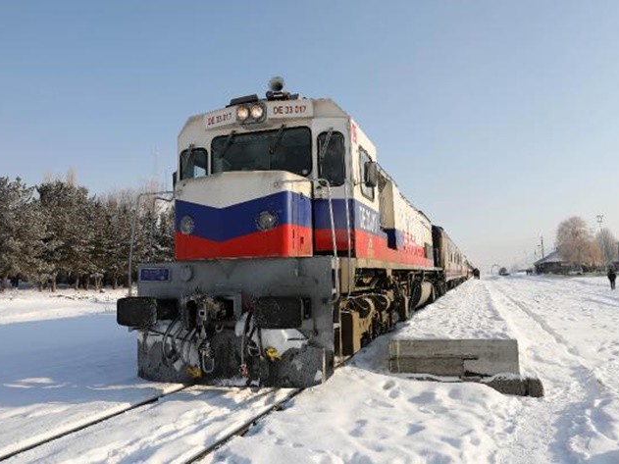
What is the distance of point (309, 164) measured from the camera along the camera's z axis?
6.50 m

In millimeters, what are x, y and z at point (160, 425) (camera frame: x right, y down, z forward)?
(-1323, 1714, 4345)

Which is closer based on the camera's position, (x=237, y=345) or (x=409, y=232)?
(x=237, y=345)

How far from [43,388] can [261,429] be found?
3.29 meters

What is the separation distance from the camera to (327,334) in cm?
538

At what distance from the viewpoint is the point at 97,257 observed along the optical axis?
4229 cm

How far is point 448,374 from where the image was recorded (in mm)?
6010

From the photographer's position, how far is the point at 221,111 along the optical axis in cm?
673

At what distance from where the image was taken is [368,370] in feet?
21.9

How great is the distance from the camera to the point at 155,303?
18.9ft

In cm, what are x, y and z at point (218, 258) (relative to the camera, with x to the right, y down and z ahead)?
(-109, 31, 584)

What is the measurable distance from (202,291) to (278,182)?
157 centimetres

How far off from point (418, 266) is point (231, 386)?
27.1 feet

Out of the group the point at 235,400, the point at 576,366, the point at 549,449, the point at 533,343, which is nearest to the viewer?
the point at 549,449

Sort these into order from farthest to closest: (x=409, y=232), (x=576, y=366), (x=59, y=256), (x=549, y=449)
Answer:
1. (x=59, y=256)
2. (x=409, y=232)
3. (x=576, y=366)
4. (x=549, y=449)

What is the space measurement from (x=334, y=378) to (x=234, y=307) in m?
1.69

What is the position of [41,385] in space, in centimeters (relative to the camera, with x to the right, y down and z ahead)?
(-339, 193, 617)

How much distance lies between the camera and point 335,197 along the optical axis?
6554 millimetres

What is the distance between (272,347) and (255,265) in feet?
3.08

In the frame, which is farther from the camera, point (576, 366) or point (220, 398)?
point (576, 366)

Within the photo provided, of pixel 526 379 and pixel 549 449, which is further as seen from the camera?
pixel 526 379

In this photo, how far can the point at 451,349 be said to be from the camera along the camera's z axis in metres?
6.03

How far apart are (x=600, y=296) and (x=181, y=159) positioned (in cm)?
2300
